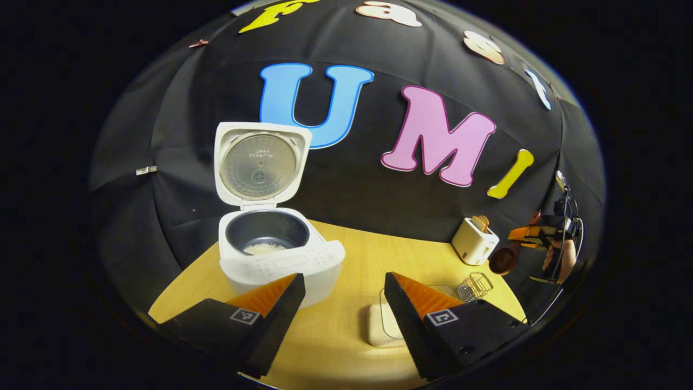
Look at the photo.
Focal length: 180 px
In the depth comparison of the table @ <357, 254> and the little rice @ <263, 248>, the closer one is the little rice.
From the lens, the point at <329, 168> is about 54.4 centimeters away.
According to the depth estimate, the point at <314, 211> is 66.2 centimeters from the camera.
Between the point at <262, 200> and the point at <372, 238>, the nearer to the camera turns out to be the point at <262, 200>.
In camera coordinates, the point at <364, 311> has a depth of 35.0 centimeters.
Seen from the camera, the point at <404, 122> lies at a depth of 43.2 centimeters.
